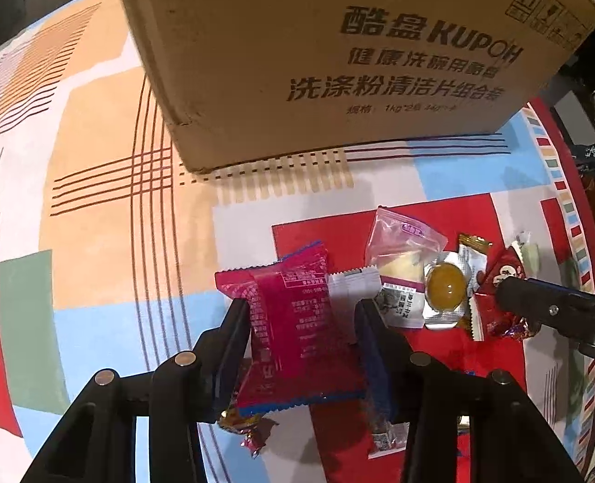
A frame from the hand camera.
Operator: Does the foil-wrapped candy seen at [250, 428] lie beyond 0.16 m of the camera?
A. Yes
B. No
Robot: B. No
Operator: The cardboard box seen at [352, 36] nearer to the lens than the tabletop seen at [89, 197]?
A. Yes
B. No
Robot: A. Yes
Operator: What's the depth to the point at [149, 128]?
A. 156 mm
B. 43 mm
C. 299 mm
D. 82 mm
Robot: A. 156 mm
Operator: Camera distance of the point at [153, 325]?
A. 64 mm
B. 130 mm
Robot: B. 130 mm
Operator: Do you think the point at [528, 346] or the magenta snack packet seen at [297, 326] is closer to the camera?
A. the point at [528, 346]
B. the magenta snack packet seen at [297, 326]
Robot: B. the magenta snack packet seen at [297, 326]
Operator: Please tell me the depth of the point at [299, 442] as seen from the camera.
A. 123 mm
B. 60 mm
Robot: A. 123 mm
